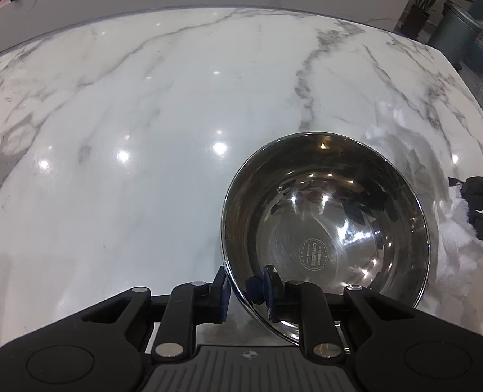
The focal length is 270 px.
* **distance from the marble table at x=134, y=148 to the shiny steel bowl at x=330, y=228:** 0.176 m
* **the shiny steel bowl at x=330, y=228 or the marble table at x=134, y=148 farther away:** the marble table
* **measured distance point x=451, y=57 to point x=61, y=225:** 1.909 m
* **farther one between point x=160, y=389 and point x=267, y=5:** point x=267, y=5
